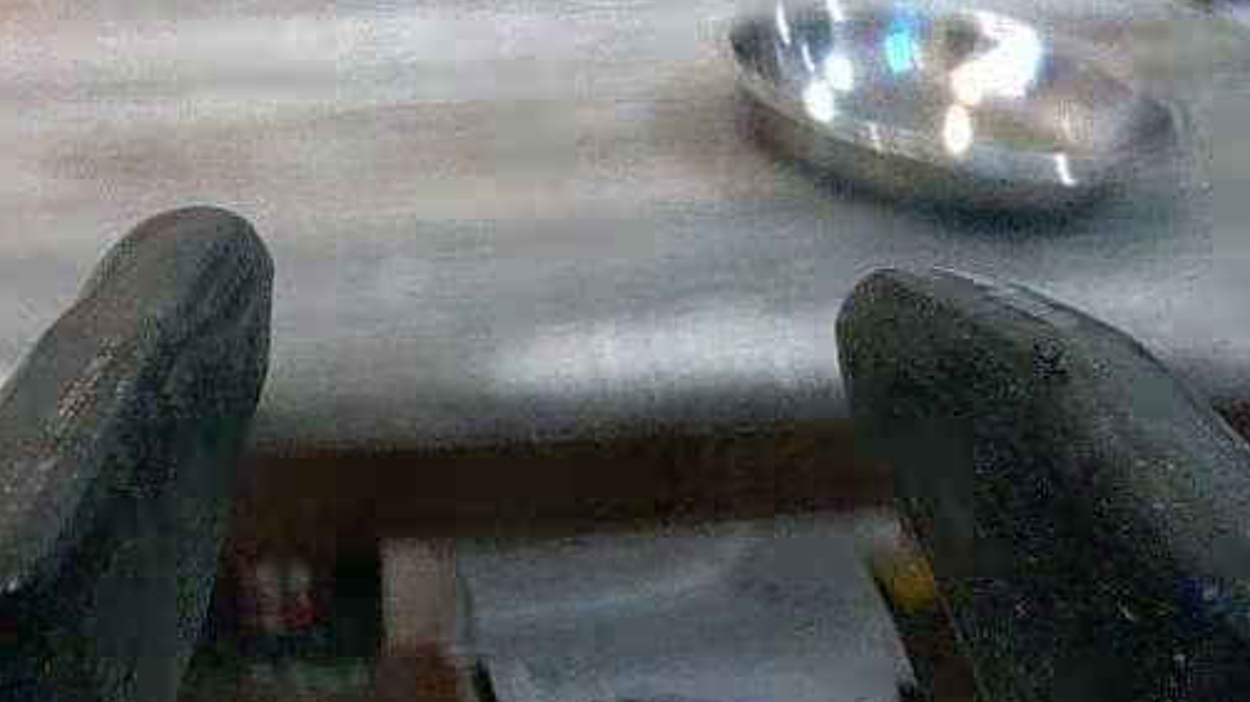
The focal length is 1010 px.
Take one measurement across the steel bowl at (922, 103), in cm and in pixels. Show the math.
Actual size ~ 14.8 cm
Endpoints: (742, 86), (1178, 128)
Size in the image = sqrt((1178 - 742)**2 + (128 - 86)**2) = 438 px
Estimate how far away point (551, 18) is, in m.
0.483
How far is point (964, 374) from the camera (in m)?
0.081
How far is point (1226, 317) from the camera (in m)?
0.283
